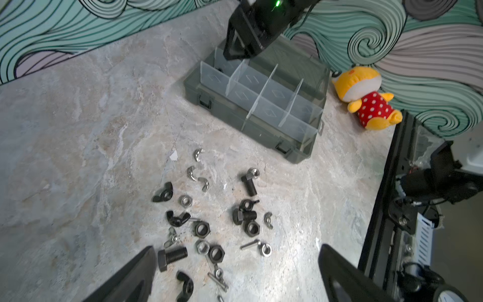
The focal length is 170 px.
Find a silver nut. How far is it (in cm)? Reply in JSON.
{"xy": [202, 246], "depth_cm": 27.7}
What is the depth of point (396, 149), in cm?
48.1
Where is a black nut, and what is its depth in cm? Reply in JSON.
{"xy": [217, 253], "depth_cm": 27.7}
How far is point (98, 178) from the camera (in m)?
0.283
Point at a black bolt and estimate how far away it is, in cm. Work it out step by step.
Pixel: (242, 216)
Edges: (232, 215), (254, 219)
Size in pixels = √((254 - 232)² + (219 - 215)²) = 22 px
Physical size ≈ 4.1 cm
Depth = focal length · physical size / size in pixels = 170 · 4.1 / 22 = 31.7 cm
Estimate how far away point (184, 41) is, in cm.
46.9
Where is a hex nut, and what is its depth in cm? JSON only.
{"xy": [202, 225], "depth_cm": 28.8}
